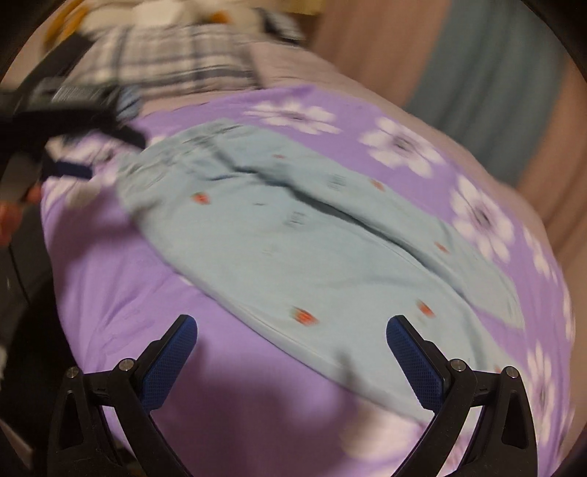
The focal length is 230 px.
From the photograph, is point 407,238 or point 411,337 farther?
point 407,238

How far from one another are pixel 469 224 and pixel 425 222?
157 millimetres

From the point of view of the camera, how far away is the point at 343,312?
16.5 centimetres

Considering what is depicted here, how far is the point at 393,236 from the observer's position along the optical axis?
0.715 ft

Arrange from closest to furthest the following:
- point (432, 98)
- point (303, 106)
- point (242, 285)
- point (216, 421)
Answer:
1. point (216, 421)
2. point (242, 285)
3. point (303, 106)
4. point (432, 98)

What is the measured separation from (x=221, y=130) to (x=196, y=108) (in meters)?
0.12

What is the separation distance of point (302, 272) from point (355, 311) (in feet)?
0.17

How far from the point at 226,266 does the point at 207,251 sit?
2.3cm

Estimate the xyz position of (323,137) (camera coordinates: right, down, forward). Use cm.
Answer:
(5.2, -19.6, 35.1)

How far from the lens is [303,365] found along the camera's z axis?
14.2cm

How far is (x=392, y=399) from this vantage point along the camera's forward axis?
0.442 feet

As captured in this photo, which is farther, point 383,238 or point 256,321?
point 383,238

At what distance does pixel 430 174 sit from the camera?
0.37 m

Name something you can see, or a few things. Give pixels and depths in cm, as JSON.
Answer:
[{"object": "pants", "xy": [293, 241], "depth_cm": 19.6}]

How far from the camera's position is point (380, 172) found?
31.8 centimetres

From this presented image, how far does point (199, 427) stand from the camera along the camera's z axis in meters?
0.10

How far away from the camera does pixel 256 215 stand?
0.21 metres

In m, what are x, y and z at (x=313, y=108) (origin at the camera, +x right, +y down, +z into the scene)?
(0.048, -0.324, 0.437)
